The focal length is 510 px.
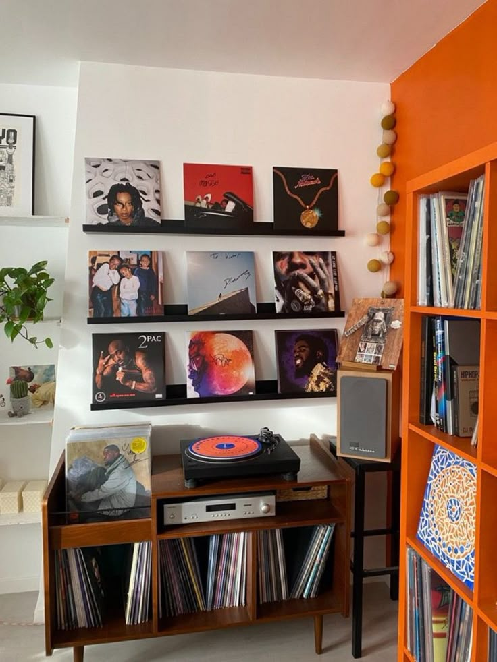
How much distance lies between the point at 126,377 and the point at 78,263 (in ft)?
1.71

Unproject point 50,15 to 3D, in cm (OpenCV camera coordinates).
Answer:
(-67, -107, 173)

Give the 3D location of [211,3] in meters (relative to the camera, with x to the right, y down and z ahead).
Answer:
(-0.12, -1.06, 1.65)

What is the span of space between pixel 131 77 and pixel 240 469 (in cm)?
164

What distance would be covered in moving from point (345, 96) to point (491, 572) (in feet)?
6.40

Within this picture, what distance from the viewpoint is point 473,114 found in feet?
5.72

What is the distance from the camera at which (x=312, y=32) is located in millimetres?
1835

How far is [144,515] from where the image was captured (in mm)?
1827

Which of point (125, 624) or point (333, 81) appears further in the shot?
point (333, 81)

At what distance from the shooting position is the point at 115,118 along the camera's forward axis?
212 cm

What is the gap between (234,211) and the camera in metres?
2.21

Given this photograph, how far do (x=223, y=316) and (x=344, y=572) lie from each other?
1.10m

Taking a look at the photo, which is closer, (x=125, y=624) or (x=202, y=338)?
(x=125, y=624)

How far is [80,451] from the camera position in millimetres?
1831

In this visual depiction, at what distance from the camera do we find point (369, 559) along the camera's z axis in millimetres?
2441

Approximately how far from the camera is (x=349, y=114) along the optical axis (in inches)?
90.4

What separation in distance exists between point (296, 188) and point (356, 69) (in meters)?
0.54

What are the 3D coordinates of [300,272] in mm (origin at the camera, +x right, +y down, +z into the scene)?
(233, -260, 2275)

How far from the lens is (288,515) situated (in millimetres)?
1914

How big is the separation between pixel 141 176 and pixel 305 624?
2009 millimetres

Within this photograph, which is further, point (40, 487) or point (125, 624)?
point (40, 487)
